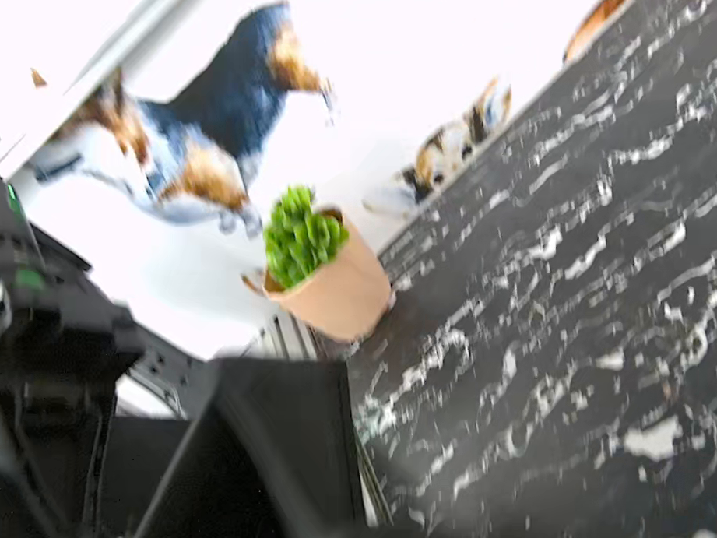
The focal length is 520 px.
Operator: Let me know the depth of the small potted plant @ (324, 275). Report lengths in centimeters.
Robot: The range from the camera to the small potted plant @ (324, 275) is 60.4 centimeters.
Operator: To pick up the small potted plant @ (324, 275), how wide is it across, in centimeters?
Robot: The real-world width of the small potted plant @ (324, 275) is close to 12.1 centimeters.
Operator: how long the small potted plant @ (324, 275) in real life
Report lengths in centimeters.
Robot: Lengthwise, the small potted plant @ (324, 275) comes in at around 17.8 centimeters.
